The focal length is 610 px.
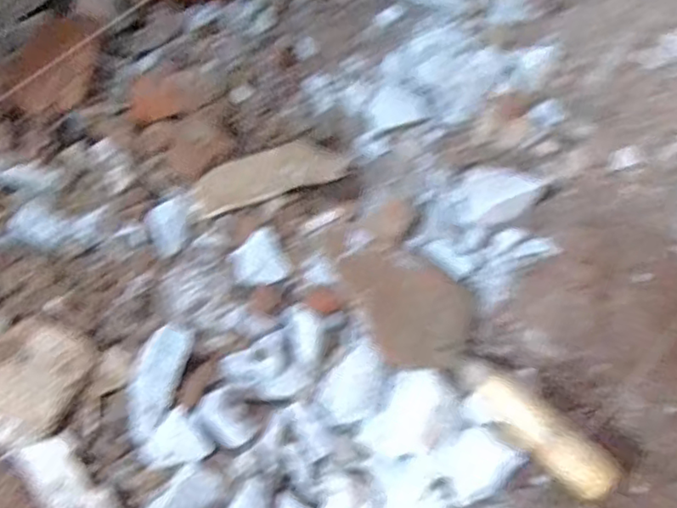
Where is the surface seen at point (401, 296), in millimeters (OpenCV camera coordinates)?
(57, 39, 568)

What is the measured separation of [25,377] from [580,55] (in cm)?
65.6

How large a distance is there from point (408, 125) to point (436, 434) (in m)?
0.326

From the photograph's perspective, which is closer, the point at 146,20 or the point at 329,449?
the point at 329,449

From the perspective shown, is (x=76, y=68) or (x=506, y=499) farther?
(x=76, y=68)

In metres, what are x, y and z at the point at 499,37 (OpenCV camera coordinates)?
(0.182, -0.246, 0.709)

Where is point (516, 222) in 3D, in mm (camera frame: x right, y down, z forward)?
(178, -32, 627)

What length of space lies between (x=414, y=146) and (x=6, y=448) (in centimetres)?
48.5

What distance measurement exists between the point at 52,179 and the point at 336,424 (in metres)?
0.383

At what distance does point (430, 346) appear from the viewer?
56.2cm

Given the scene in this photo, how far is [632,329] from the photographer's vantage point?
58.1cm

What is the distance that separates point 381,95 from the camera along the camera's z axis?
2.219 feet

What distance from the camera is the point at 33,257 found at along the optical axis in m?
0.598

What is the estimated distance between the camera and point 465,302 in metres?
0.578

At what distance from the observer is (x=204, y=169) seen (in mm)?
588

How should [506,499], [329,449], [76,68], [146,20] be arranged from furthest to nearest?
[146,20], [76,68], [329,449], [506,499]

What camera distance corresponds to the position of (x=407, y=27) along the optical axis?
0.705m

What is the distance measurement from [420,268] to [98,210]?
1.067ft

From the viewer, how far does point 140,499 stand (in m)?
0.507

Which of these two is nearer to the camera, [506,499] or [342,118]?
[506,499]

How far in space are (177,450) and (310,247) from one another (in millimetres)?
222

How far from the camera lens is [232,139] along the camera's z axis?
0.611 meters

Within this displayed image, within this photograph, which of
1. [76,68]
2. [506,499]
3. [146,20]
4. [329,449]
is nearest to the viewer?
[506,499]
